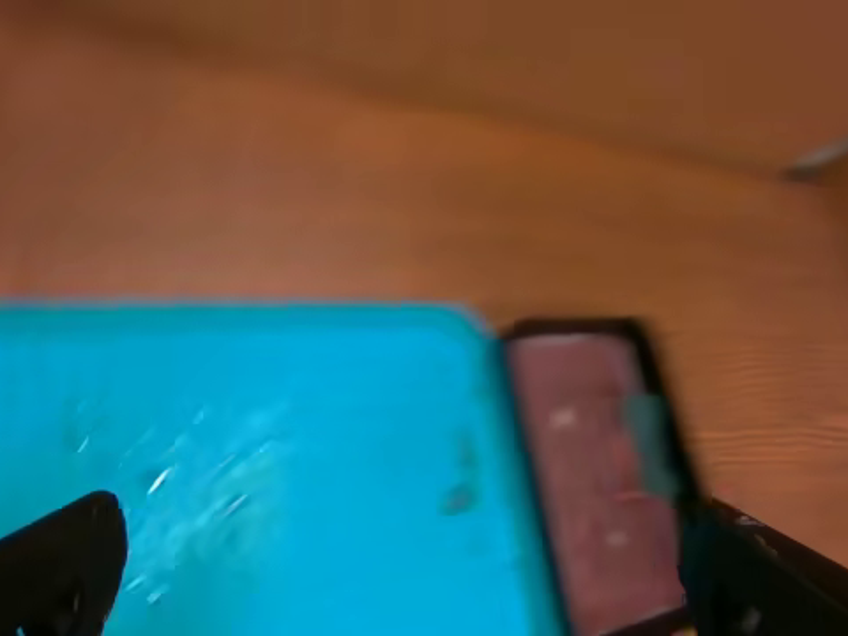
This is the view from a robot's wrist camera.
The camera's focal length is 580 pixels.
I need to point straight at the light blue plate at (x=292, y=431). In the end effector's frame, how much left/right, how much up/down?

left 7.9 cm; down 17.7 cm

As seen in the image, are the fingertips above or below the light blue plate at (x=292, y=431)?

below

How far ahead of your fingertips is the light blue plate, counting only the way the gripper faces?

roughly 25.8 cm

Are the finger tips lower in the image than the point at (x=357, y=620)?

no

